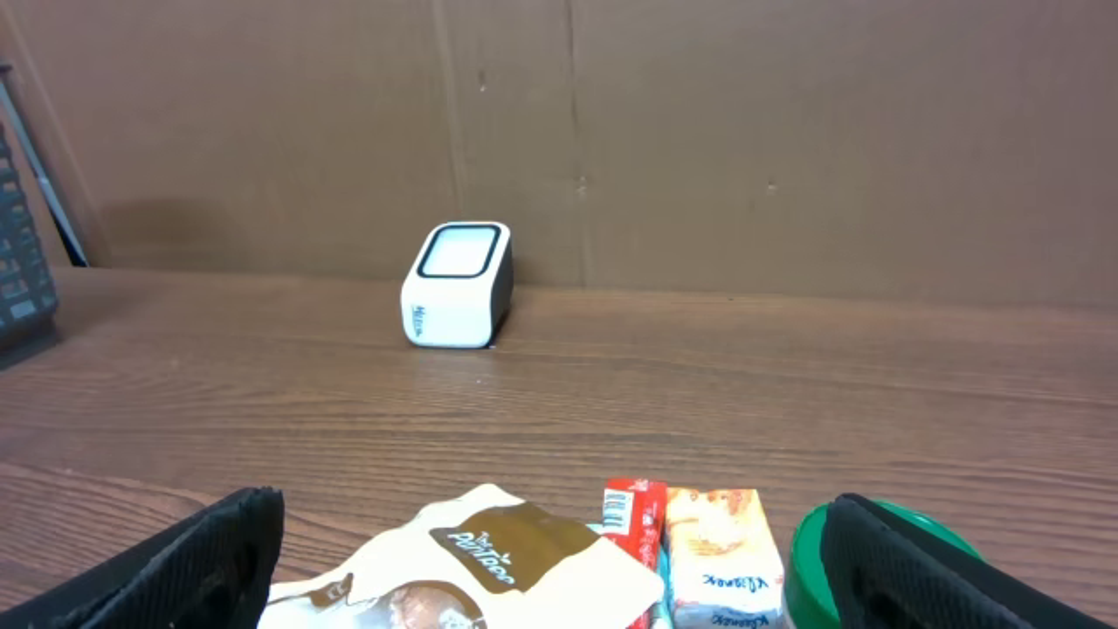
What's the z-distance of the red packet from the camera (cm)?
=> about 30.2 centimetres
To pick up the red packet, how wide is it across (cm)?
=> about 3.0 centimetres
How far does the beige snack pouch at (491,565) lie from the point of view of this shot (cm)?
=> about 27.0 centimetres
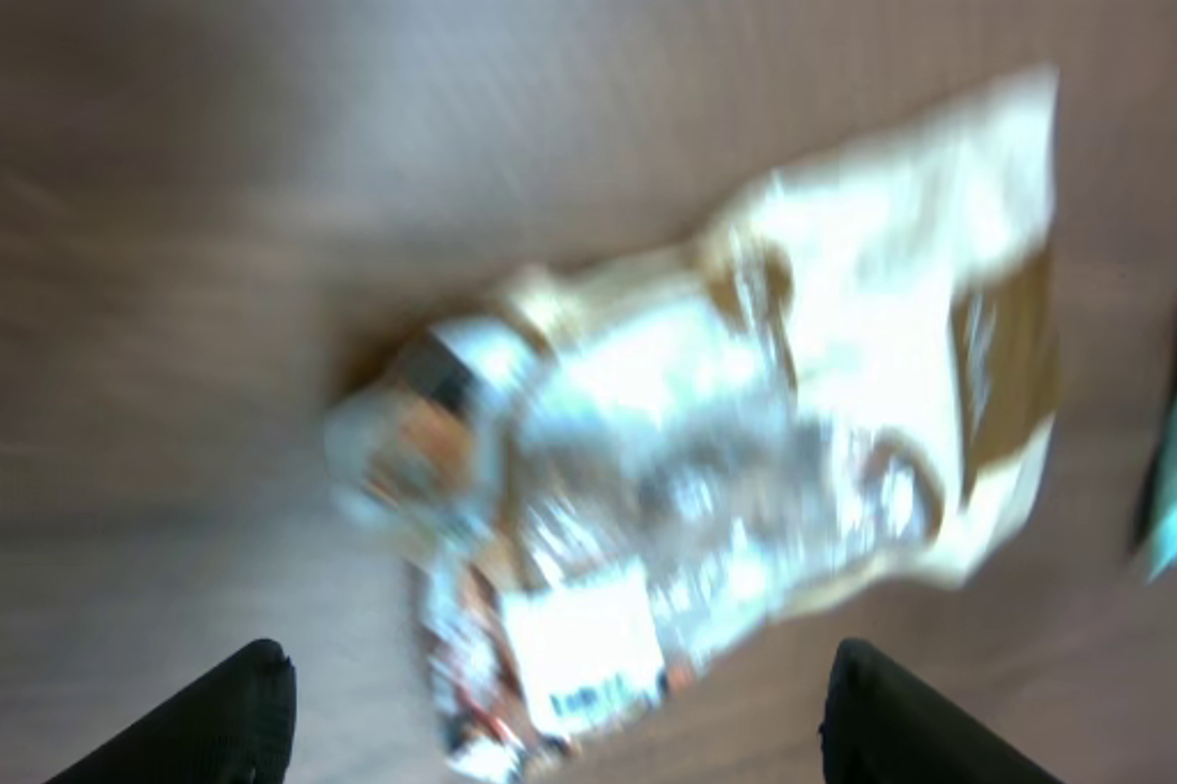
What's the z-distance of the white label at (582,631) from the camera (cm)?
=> about 19.6 centimetres
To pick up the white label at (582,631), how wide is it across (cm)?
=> about 3.9 centimetres
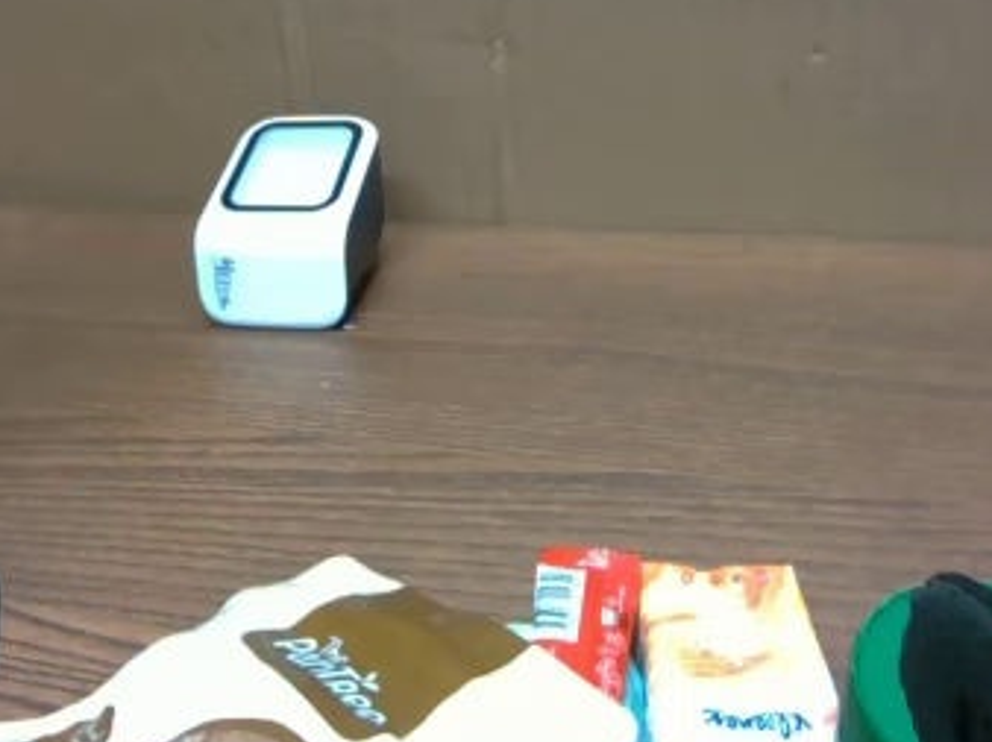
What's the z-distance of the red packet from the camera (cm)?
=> about 30.6 centimetres
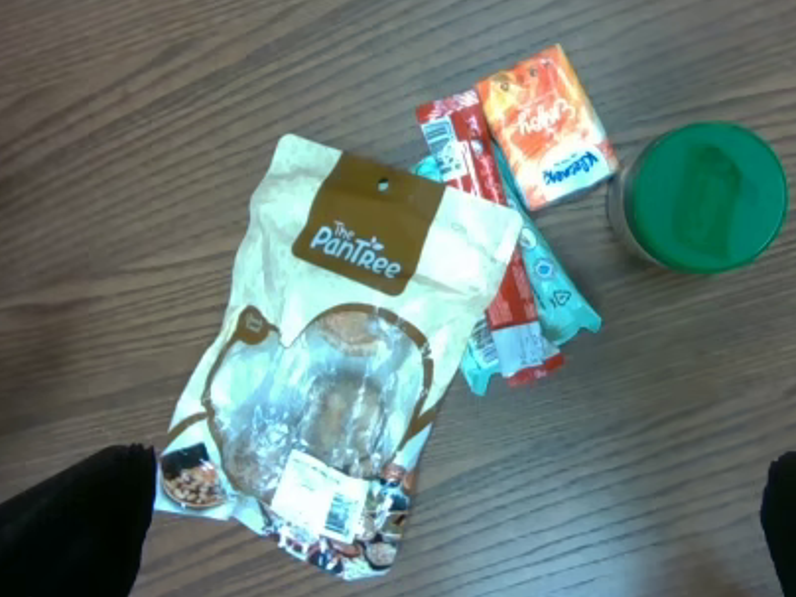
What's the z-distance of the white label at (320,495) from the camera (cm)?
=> about 35.1 centimetres
